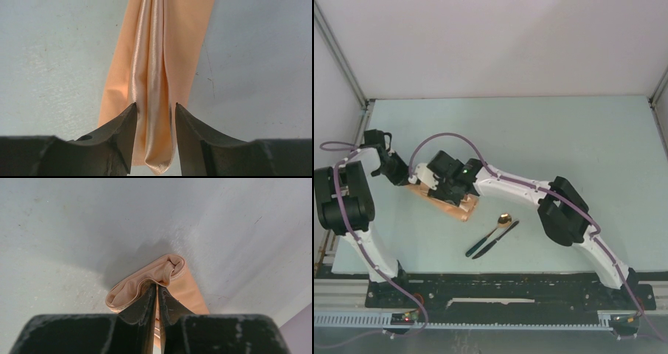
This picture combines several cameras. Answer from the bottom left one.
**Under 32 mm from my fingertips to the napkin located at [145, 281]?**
Yep.

